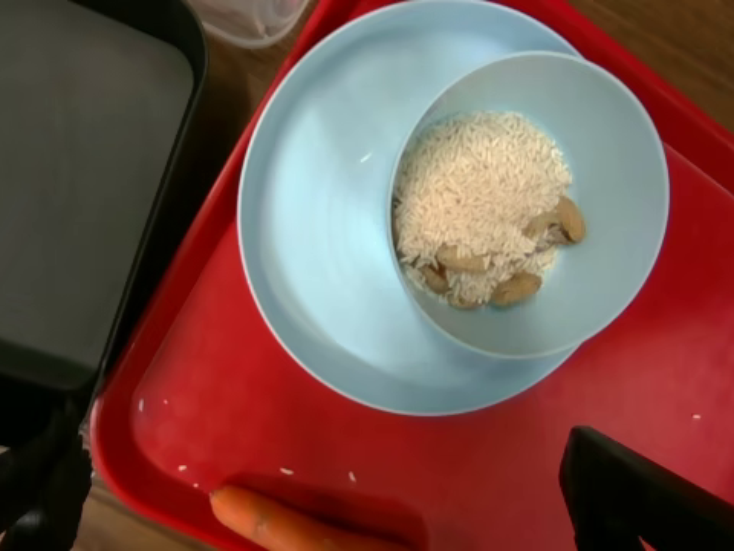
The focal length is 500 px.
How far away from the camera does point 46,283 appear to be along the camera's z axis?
0.213 metres

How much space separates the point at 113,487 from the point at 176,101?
0.582ft

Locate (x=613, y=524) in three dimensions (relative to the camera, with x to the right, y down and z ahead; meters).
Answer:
(0.040, 0.040, 0.083)

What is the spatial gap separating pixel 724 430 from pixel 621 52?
0.222m

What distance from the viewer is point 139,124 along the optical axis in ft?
0.693

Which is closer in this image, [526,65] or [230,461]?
[526,65]

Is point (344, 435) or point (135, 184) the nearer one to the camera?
point (135, 184)

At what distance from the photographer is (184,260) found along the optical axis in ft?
0.695

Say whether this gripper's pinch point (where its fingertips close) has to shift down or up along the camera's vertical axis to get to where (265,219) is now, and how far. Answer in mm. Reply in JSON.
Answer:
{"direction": "up", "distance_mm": 60}

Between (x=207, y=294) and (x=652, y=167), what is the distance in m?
0.200

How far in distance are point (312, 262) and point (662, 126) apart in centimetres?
18.9

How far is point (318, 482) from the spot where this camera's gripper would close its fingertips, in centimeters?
17.8

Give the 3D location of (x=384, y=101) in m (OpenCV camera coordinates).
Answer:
(0.008, -0.080, 0.231)

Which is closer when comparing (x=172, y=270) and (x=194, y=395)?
(x=172, y=270)

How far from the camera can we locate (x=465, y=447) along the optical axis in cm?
27.1

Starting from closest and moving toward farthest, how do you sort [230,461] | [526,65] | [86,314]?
1. [526,65]
2. [86,314]
3. [230,461]

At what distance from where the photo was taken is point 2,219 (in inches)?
8.06

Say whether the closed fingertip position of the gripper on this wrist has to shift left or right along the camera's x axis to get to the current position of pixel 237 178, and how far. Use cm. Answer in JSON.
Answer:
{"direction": "left", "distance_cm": 4.8}

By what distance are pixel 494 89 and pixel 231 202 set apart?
0.123 meters

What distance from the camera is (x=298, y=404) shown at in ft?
0.812

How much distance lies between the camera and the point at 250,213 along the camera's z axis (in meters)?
0.214

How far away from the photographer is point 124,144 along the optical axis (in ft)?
0.693

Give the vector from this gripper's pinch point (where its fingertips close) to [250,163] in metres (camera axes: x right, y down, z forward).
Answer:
(-0.040, -0.081, 0.111)

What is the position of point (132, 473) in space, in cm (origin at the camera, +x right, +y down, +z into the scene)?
(-11.2, 9.5, 22.7)

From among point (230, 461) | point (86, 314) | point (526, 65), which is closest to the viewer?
point (526, 65)

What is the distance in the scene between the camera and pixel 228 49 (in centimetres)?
21.7

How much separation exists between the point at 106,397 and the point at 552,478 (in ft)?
0.785
